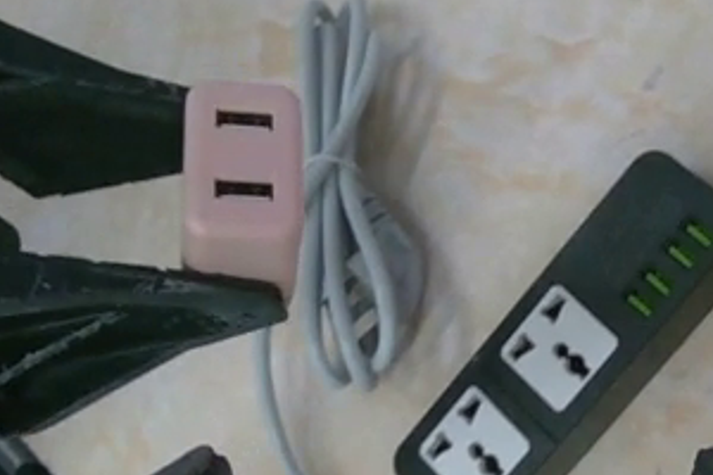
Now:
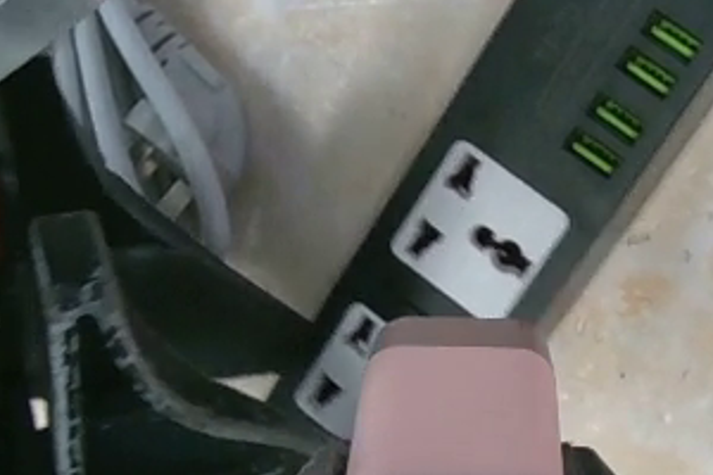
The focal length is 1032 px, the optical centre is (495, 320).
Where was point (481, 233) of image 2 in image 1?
[560, 348]
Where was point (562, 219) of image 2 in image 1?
[613, 342]
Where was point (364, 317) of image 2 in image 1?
[475, 396]
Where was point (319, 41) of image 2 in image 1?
[479, 227]
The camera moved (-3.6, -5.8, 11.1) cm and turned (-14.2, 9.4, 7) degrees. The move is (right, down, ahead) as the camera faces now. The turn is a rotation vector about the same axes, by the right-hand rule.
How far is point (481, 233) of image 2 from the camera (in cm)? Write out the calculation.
Match in image 1: (560, 348)
Lens distortion: small
With the camera's turn undone = (560, 348) rotated by (14.2, -9.4, -7) degrees = (376, 90)
Parallax in y = 90 - 233 = -143 px
Pixels from centre = 90 - 320 = -230 px
Depth = (focal length · move down - pixels from centre · move ahead) / parallax = (1032 · (-5.8) - (-230) · 11.1) / (-143) = (-5985.6 - (-2553)) / (-143) = -3432.6 / (-143) = 24.0 cm
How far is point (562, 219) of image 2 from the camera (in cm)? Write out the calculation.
Match in image 1: (613, 342)
Lens distortion: small
With the camera's turn undone = (613, 342) rotated by (14.2, -9.4, -7) degrees = (429, 78)
Parallax in y = 78 - 219 = -141 px
Pixels from centre = 78 - 320 = -242 px
Depth = (focal length · move down - pixels from centre · move ahead) / parallax = (1032 · (-5.8) - (-242) · 11.1) / (-141) = (-5985.6 - (-2686.2)) / (-141) = -3299.4 / (-141) = 23.4 cm
